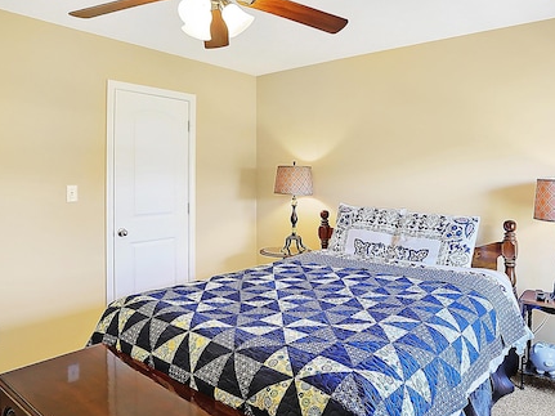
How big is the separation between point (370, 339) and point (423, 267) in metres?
1.30

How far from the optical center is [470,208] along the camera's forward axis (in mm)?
3150

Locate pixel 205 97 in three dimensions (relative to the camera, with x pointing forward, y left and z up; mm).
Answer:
(4045, 661, 1029)

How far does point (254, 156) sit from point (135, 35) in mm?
1709

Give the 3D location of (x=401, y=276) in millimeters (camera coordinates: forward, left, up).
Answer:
(2601, -747, -409)

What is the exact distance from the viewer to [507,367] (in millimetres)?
2657

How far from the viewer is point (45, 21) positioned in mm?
3007

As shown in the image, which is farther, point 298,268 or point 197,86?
point 197,86

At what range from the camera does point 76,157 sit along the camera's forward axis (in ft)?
10.6

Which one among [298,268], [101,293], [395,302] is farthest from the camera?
[101,293]

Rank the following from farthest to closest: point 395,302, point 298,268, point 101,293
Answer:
point 101,293, point 298,268, point 395,302

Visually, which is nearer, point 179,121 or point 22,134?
point 22,134

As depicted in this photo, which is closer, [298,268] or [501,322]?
[501,322]

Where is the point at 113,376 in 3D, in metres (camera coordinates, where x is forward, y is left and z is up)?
(1.71, 0.61, -0.64)

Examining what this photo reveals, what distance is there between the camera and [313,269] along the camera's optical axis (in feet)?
9.21

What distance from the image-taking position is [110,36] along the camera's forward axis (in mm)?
3319

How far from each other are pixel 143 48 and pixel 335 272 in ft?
7.82

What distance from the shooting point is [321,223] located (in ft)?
12.9

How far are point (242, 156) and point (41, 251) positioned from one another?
2.03 m

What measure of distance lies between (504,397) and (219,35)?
2631 millimetres

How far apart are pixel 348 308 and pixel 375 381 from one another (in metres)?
0.66

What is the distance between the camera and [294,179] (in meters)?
3.84

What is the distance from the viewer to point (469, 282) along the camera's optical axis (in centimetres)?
245
